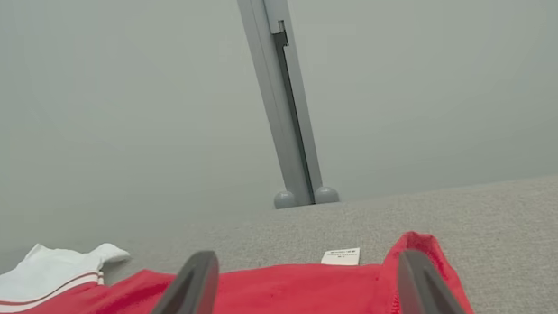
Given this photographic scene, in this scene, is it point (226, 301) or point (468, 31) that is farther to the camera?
point (468, 31)

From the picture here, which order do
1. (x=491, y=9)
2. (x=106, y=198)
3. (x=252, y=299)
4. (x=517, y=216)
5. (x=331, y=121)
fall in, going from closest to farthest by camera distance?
(x=252, y=299) → (x=517, y=216) → (x=491, y=9) → (x=331, y=121) → (x=106, y=198)

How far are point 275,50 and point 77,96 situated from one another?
1.060 ft

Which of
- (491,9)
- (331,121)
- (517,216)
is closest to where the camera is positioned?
(517,216)

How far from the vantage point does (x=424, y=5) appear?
59.9cm

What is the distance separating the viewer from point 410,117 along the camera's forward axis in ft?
2.117

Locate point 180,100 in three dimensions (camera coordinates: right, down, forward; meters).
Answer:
(-0.149, -0.084, 0.705)

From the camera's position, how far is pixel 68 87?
0.727 m

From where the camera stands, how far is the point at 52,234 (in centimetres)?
82.5

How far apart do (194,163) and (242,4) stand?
251 millimetres

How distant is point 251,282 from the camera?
276 mm

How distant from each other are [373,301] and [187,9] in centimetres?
54.2

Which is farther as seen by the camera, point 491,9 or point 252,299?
point 491,9

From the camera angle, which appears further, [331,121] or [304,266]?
[331,121]

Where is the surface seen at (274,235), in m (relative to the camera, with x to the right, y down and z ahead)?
(-0.004, 0.064, 0.359)

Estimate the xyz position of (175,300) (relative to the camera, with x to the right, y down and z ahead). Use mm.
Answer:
(-21, 29, 88)

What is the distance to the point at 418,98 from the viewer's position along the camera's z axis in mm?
635

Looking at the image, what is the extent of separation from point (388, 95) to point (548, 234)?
39.0 centimetres

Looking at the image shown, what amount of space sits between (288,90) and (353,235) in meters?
0.388

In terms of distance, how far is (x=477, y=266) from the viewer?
26.1 cm

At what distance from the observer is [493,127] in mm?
626

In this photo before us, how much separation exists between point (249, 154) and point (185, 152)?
0.105 m

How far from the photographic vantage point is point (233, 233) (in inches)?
15.16
